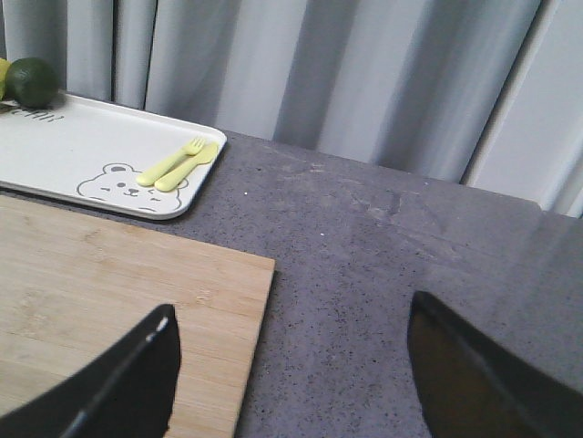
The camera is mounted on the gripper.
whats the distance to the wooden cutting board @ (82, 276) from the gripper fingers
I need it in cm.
31.1
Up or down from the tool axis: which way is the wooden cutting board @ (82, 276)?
down
